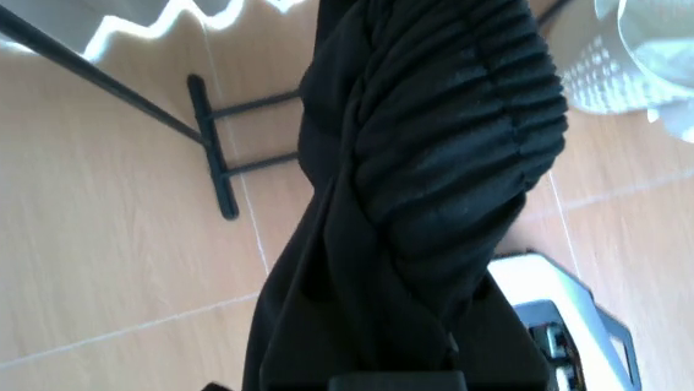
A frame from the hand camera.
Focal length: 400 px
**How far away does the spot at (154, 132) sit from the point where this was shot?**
~1153 millimetres

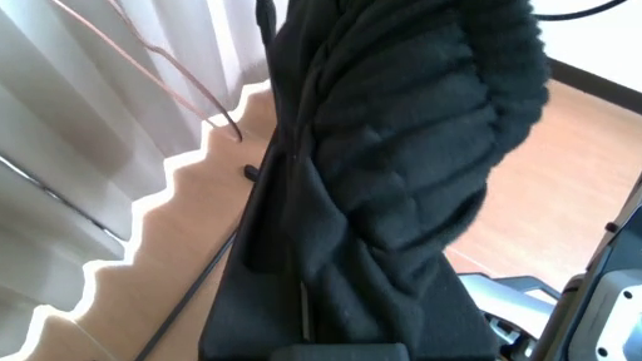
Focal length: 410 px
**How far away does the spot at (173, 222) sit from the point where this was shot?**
~1409 millimetres

